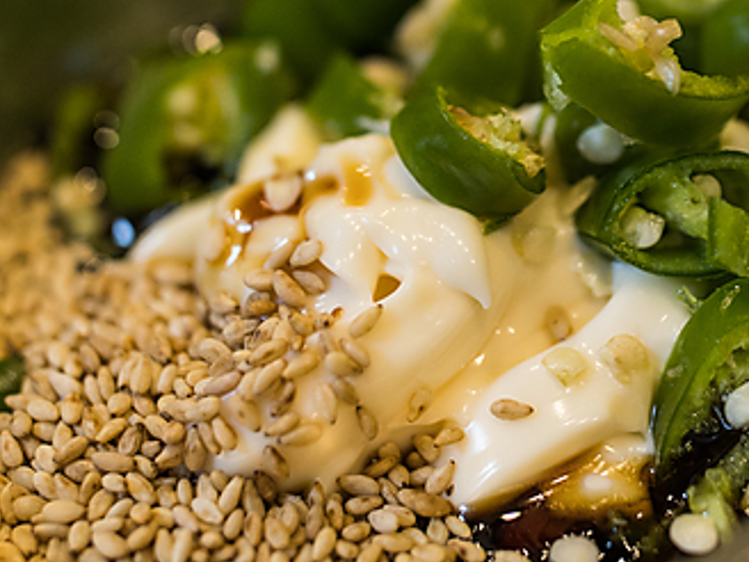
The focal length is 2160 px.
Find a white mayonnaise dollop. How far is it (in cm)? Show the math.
Pixel: (435, 314)
Opposite edges: (186, 204), (647, 407)
Size in the image = sqrt((647 - 186)^2 + (407 - 204)^2) = 504 px
True size: about 3.2 cm
Depth = focal length * true size / size in the image = 2160 * 3.2 / 504 = 13.7 cm
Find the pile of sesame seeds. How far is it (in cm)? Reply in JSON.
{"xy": [160, 492], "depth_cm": 13.2}
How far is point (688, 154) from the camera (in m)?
0.14
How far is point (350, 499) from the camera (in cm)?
13.2
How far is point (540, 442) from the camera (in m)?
0.13
